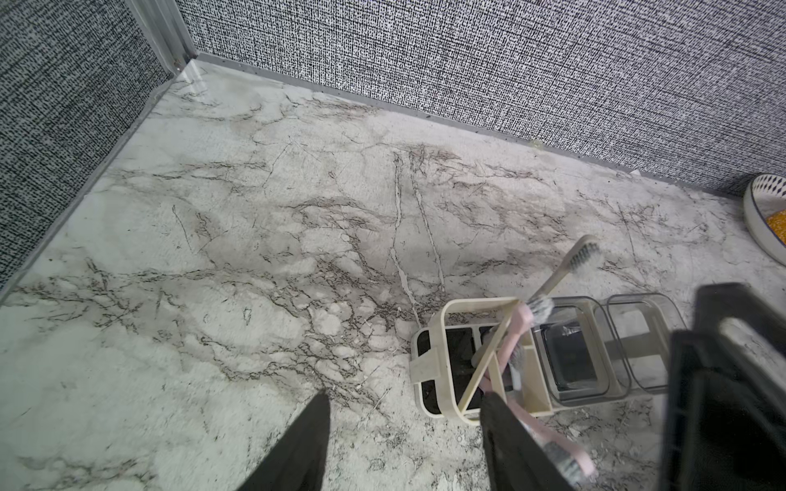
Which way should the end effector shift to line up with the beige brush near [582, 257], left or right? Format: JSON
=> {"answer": "right"}
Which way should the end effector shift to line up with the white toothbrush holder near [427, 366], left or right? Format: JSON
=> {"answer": "right"}
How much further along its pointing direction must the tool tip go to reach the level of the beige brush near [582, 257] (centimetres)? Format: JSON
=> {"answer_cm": 7.1}
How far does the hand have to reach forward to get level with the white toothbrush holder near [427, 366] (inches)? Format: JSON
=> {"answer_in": 3.8}
